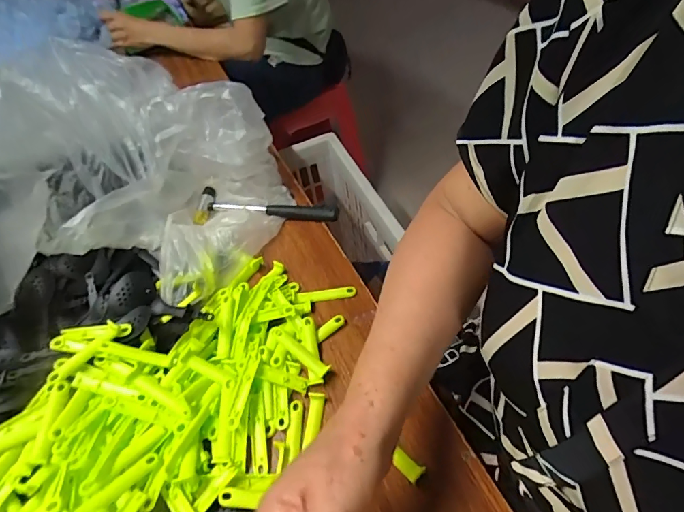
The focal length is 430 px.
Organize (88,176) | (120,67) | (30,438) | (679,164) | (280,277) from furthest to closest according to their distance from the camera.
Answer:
(120,67) → (88,176) → (280,277) → (30,438) → (679,164)

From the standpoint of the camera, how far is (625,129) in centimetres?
20.2

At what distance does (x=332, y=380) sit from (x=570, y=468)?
0.825 ft

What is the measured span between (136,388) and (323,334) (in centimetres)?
19.4

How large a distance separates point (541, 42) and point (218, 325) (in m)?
0.397

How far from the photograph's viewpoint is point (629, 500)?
0.664 feet

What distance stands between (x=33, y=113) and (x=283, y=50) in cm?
69.9

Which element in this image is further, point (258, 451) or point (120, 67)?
point (120, 67)

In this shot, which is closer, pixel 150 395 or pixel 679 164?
pixel 679 164

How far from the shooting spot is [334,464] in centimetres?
25.9

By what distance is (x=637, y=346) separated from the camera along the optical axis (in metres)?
0.200

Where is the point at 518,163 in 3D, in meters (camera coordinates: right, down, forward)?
(0.114, -0.060, 0.275)

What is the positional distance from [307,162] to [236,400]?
747 millimetres

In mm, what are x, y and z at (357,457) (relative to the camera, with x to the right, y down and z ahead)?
(9, 124, 263)

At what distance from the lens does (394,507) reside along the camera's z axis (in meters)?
0.365

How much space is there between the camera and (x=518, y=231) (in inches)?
10.65

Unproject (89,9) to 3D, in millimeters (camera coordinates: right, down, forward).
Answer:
(-661, -647, 1117)

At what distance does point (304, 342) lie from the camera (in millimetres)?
466

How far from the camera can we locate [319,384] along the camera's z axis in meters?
0.440

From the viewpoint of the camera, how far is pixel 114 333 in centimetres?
44.7

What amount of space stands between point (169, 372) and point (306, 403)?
141mm

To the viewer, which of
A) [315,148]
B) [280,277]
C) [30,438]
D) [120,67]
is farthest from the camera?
[315,148]

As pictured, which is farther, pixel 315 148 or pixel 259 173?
pixel 315 148
